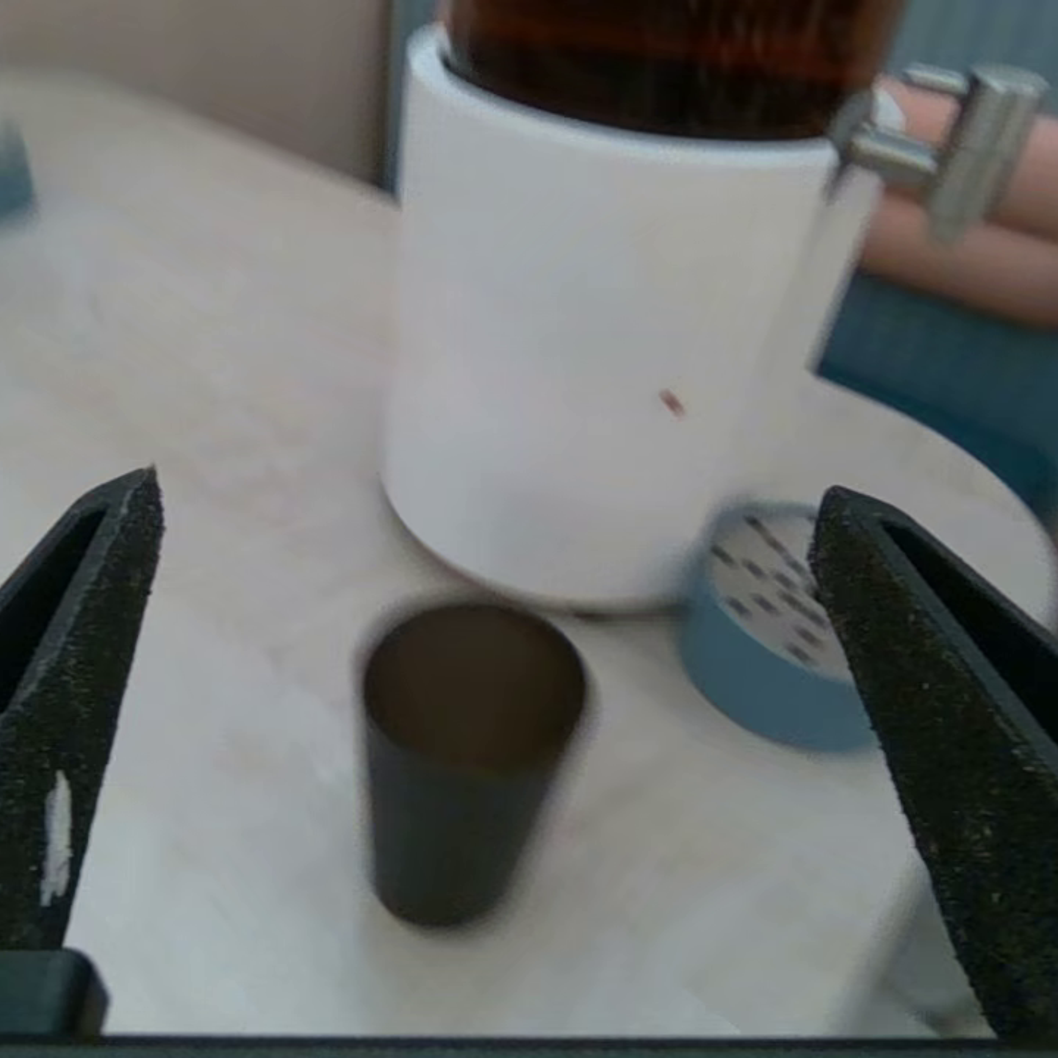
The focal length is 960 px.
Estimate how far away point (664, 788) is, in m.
0.43
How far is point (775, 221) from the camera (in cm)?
37.7
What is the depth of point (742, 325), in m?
0.40
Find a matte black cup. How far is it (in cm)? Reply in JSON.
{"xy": [475, 681], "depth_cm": 36.0}
